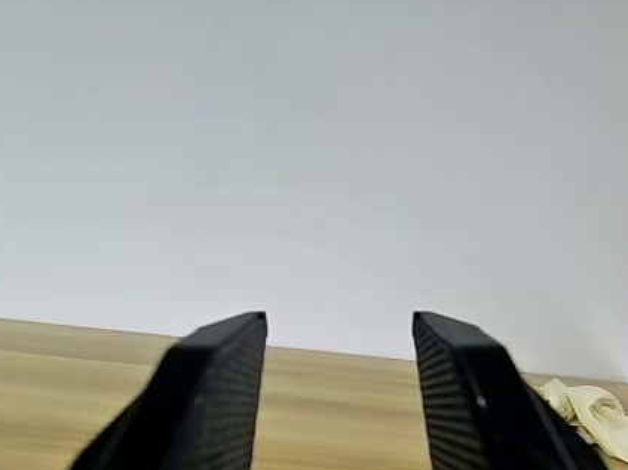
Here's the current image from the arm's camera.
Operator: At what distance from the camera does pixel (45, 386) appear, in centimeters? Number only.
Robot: 44.8
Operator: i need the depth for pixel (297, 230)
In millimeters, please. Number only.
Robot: 653
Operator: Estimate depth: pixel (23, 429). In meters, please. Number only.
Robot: 0.358
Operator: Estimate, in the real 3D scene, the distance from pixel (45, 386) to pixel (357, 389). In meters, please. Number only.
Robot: 0.348
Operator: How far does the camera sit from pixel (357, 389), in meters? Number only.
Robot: 0.533
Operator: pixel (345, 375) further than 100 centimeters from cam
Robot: No
